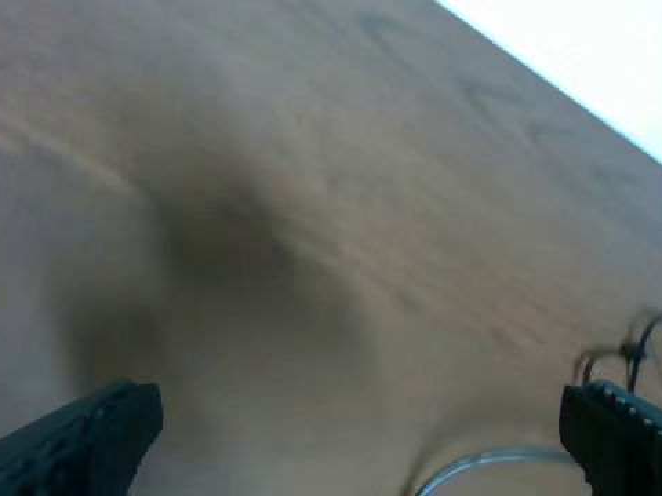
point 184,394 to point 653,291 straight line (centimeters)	47
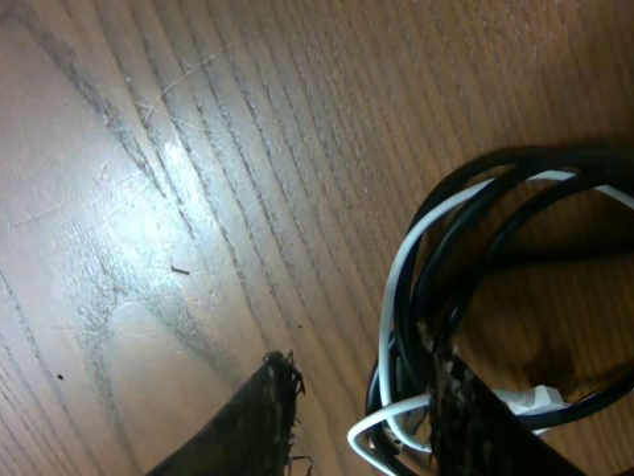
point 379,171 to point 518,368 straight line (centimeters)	9
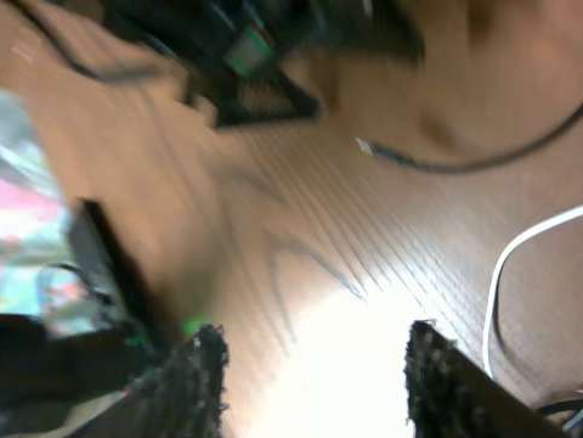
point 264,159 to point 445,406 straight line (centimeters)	29
